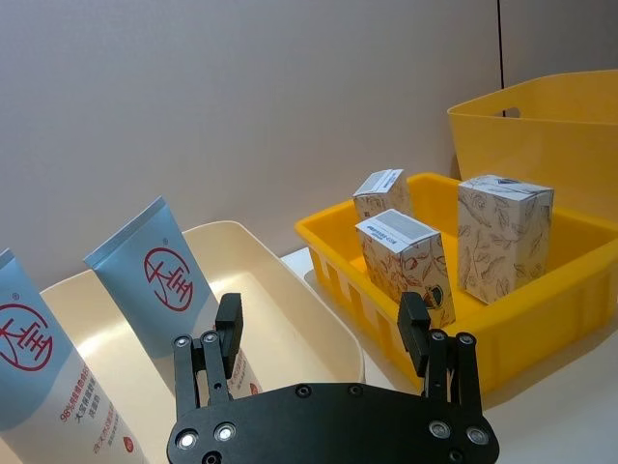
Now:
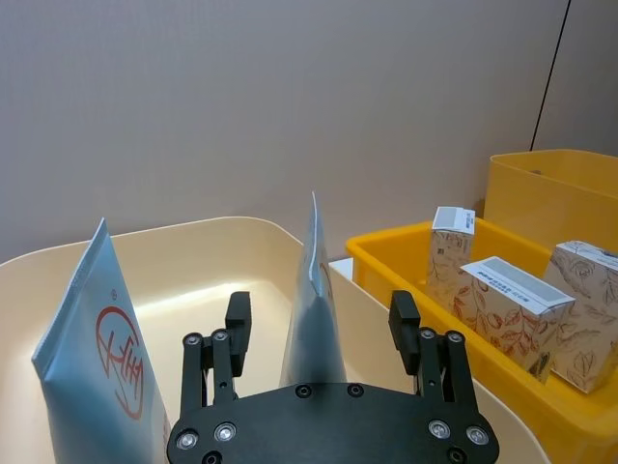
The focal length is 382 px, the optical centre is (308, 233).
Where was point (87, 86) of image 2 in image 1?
[58, 152]
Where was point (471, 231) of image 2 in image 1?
[386, 190]
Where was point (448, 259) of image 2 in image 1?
hidden
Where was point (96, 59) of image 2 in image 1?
[58, 131]
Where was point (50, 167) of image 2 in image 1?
[51, 219]
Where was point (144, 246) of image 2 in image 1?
hidden
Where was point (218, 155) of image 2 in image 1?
[178, 177]
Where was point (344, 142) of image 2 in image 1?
[289, 136]
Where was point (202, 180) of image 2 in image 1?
[171, 200]
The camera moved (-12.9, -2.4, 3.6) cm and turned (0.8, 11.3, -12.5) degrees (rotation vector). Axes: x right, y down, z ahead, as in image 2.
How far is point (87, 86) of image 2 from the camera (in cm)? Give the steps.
In image 1: (58, 152)
Lens distortion: small
Corrected for the turn = (58, 152) rotated by (-0.8, -11.3, 12.5) degrees = (-36, 75)
Shift in x = -36 - 87 = -123 px
Pixels from centre = -36 - 308 = -344 px
Depth = (focal length * move right - pixels from centre * move ahead) / shift = (382 * (-12.9) - (-344) * 3.6) / (-123) = (-4927.8 - (-1238.4)) / (-123) = -3689.4 / (-123) = 30.0 cm
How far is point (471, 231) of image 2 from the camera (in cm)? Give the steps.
In image 1: (386, 190)
Lens distortion: small
Corrected for the turn = (386, 190) rotated by (-0.8, -11.3, 12.5) degrees = (317, 206)
Shift in x = 317 - 471 = -154 px
Pixels from centre = 317 - 308 = 9 px
Depth = (focal length * move right - pixels from centre * move ahead) / shift = (382 * (-12.9) - 9 * 3.6) / (-154) = (-4927.8 - 32.4) / (-154) = -4960.2 / (-154) = 32.2 cm
